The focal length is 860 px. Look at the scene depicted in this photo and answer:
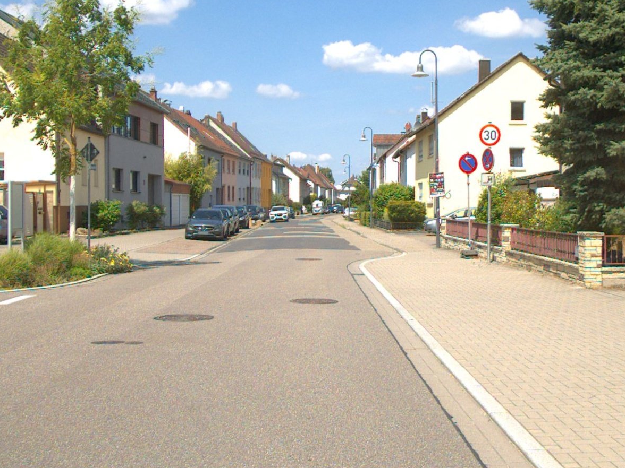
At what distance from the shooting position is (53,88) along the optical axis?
19794mm

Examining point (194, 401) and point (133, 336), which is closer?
point (194, 401)

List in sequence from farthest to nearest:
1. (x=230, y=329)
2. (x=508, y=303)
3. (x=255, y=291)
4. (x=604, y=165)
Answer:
(x=604, y=165) → (x=255, y=291) → (x=508, y=303) → (x=230, y=329)

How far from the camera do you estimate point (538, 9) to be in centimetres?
1787

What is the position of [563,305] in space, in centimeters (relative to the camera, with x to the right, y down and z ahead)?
(386, 104, 1314)

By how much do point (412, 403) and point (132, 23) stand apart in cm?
1686

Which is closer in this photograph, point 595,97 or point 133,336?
point 133,336

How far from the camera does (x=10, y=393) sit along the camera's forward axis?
23.8ft

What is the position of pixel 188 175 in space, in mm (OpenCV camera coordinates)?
(-10346, -4624, 71567)

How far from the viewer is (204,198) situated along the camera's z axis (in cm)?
7686

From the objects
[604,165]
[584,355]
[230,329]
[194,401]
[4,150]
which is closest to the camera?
[194,401]

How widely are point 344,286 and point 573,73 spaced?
605cm

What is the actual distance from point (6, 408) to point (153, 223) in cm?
4981

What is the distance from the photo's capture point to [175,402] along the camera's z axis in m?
6.93

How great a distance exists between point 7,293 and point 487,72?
45565mm

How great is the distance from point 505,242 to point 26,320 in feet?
45.6

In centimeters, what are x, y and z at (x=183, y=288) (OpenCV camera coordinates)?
(-247, 99, 1655)

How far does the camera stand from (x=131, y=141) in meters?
53.5

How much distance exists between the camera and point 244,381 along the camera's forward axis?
780cm

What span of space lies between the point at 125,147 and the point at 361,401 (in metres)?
47.3

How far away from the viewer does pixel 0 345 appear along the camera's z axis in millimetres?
9627

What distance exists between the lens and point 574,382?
294 inches

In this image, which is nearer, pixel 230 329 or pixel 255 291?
pixel 230 329
